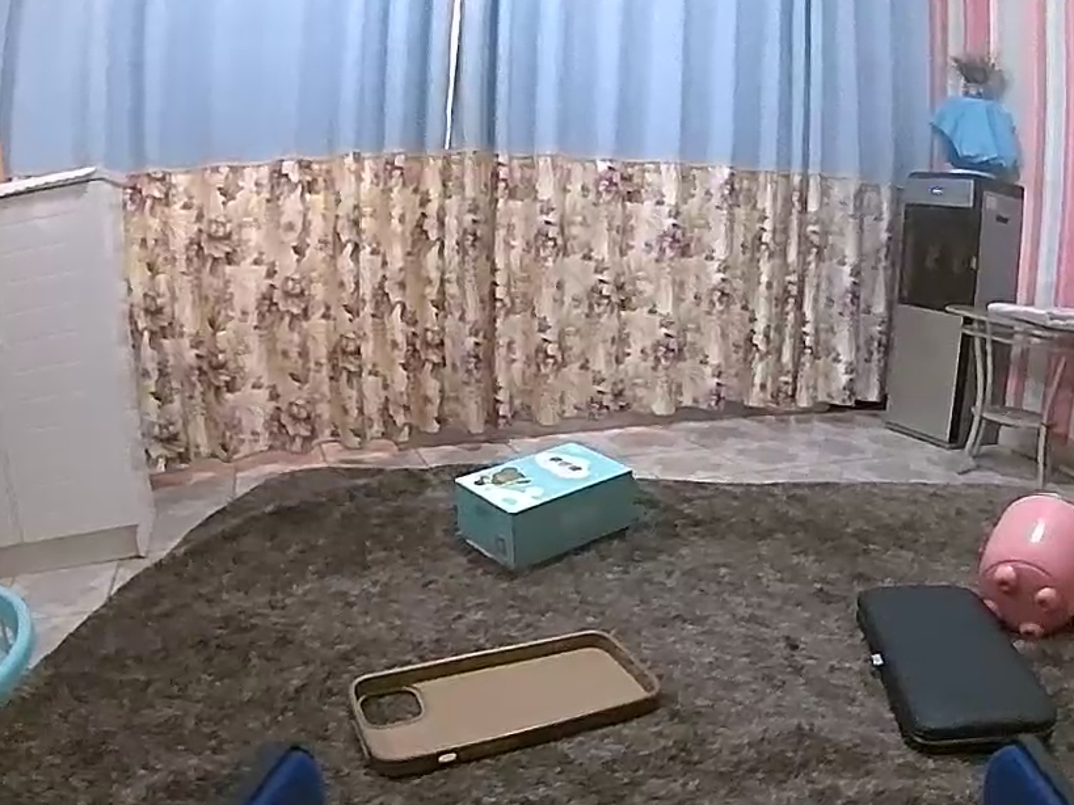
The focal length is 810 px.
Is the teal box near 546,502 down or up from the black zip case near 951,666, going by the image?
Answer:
Up.
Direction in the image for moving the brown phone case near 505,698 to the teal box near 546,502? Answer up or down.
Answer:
Up.
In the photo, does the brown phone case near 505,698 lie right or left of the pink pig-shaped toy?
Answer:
Left.
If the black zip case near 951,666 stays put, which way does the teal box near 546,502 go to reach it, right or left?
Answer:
Right.
